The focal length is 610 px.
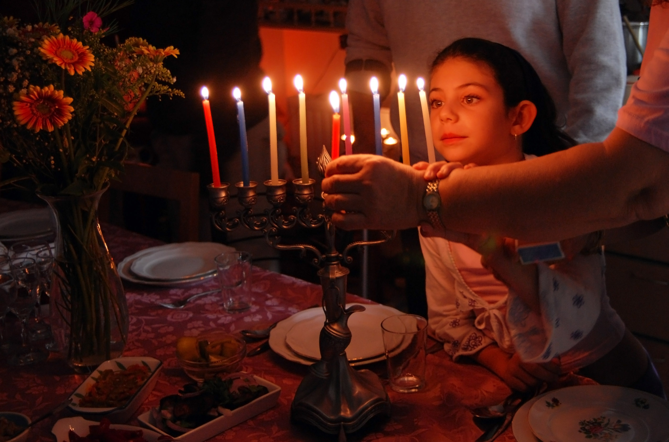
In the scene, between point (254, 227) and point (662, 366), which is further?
point (662, 366)

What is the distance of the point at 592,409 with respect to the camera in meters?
0.94

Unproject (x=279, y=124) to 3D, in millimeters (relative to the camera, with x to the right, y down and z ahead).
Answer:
(-245, -427, 2695)

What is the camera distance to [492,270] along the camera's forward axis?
1.05 meters

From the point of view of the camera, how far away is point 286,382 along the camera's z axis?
111 cm

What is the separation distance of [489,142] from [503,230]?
1.85ft

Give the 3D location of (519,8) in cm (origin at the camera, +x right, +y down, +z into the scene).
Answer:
(60, -69, 197)

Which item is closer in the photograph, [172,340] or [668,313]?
[172,340]

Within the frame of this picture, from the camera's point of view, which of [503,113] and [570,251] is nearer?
[570,251]

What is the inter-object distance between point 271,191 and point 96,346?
0.51m

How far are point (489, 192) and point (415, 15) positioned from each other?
149 cm

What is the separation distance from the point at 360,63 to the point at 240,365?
63.1 inches

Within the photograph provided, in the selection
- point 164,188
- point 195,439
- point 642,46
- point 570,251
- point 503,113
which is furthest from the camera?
point 642,46

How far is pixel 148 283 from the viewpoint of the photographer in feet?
5.19

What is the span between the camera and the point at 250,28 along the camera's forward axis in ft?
9.19

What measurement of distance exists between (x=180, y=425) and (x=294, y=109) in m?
3.93

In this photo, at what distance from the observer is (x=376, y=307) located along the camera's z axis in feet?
4.47

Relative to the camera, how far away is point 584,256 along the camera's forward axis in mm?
1148

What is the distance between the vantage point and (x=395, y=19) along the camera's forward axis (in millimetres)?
2256

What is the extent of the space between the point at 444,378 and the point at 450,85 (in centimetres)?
69

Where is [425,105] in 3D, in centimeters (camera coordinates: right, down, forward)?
(14, -18, 92)

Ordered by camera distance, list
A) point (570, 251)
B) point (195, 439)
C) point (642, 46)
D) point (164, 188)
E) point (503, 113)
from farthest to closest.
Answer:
point (642, 46) > point (164, 188) > point (503, 113) > point (570, 251) > point (195, 439)

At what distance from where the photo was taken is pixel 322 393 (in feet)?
3.14
